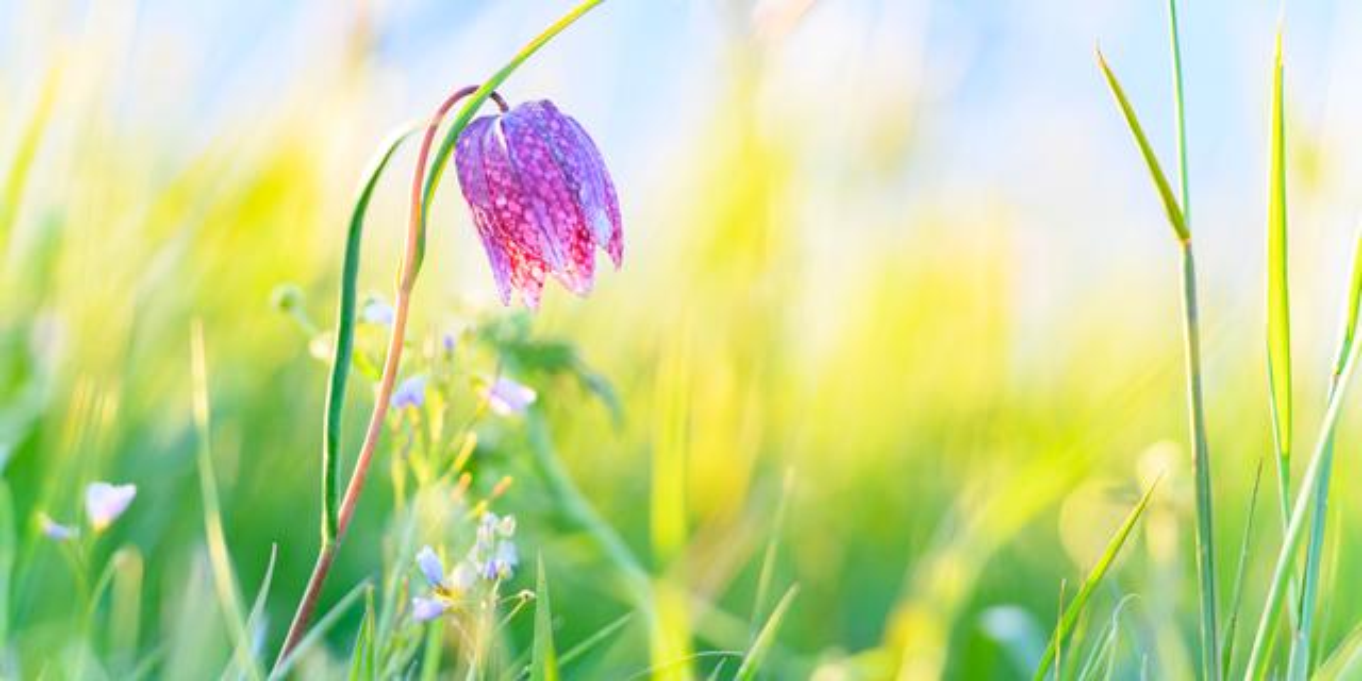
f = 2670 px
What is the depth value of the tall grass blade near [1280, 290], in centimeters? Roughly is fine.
54 cm
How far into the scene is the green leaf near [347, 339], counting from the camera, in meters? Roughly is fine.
0.50 m
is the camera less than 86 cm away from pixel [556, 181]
yep
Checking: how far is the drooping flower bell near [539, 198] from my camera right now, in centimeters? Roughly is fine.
56 cm
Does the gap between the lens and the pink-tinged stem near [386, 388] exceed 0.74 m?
nope
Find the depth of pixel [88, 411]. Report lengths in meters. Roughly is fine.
0.67 m
